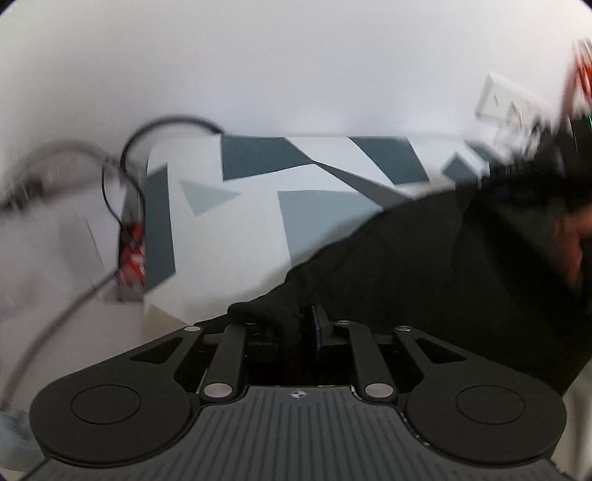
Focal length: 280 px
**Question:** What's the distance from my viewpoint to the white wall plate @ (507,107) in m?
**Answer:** About 0.418 m.

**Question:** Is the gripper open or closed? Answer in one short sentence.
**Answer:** The gripper looks closed on a bunched-up bit of dark cloth.

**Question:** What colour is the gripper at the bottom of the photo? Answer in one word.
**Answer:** Black

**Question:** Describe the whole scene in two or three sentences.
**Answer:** A black gripper reaches over a light surface where a dark piece of cloth is spread out, with part of the cloth bunched up near the gripper's fingers. Behind it is a white cloth or sheet with grey-blue geometric shapes, against a plain pale wall. Dark cables run along the left, and part of a person's hand is blurry at the right edge.

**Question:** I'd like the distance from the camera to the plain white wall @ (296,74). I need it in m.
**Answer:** About 0.284 m.

